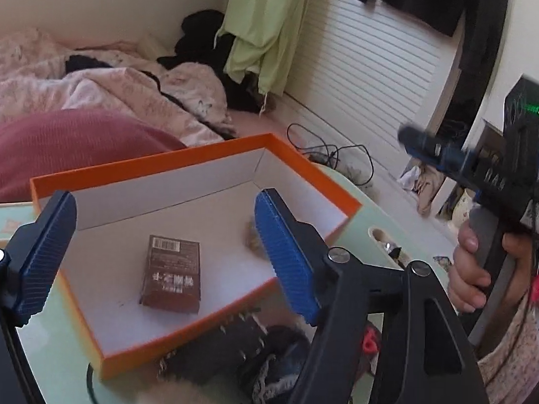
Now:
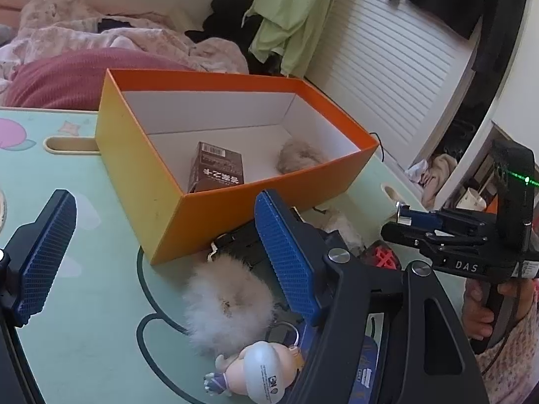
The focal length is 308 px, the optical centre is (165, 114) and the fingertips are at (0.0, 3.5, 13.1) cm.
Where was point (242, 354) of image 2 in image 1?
out of view
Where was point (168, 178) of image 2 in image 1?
[89, 331]
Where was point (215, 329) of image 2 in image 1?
out of view
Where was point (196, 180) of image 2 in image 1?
[143, 290]
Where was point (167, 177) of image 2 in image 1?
[88, 331]
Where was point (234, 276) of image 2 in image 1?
[179, 402]
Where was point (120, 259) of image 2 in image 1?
[69, 380]
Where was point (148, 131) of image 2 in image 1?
[98, 223]
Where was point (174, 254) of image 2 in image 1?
[124, 370]
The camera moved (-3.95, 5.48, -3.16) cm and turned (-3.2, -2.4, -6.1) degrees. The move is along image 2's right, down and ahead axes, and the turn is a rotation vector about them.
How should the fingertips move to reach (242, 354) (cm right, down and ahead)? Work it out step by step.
Match in image 1: out of view, so can't triangulate
Depth by eye ≈ 9.9 cm
Right of the camera ≈ 3.3 cm
Down from the camera ≈ 10.3 cm
From the fingertips = (right, down, depth) - fingertips = (3.3, 10.3, 9.9) - (0.0, 3.5, 13.1) = (3.3, 6.8, -3.2) cm
Between the fingers? no
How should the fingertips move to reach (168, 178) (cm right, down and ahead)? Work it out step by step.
Match in image 1: (89, 331)
Lens distortion: too large to triangulate
Depth by eye ≈ 14.4 cm
Right of the camera = (x - centre x) × depth / focal length = (168 - 165) × 14.4 / 308 = 0.1 cm
Down from the camera = (y - centre y) × depth / focal length = (178 - 114) × 14.4 / 308 = 3.0 cm
From the fingertips = (right, down, depth) - fingertips = (0.1, 3.0, 14.4) - (0.0, 3.5, 13.1) = (0.1, -0.5, 1.3) cm
Between the fingers? maybe
